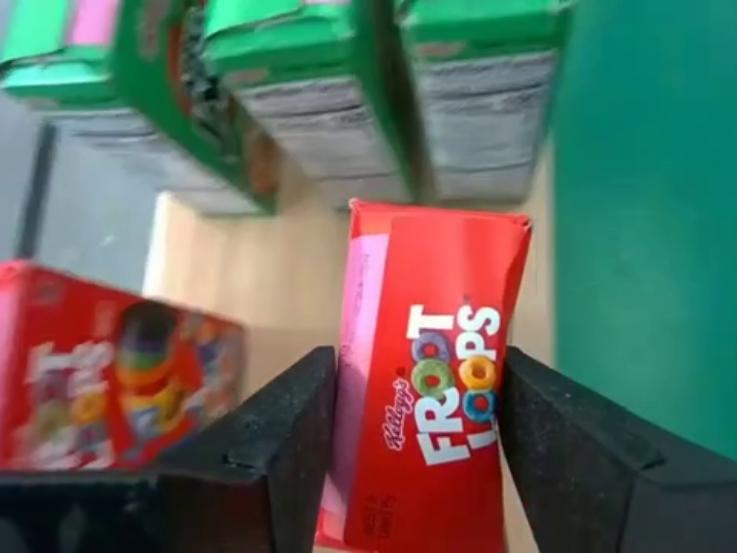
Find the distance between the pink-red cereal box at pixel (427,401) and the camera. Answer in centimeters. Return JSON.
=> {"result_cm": 9.1}
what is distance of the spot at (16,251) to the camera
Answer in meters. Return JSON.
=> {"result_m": 1.337}
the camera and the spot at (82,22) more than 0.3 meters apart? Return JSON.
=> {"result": false}
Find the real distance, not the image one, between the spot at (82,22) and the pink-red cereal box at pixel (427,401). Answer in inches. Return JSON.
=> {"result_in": 5.5}
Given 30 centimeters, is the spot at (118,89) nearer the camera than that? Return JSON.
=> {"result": true}
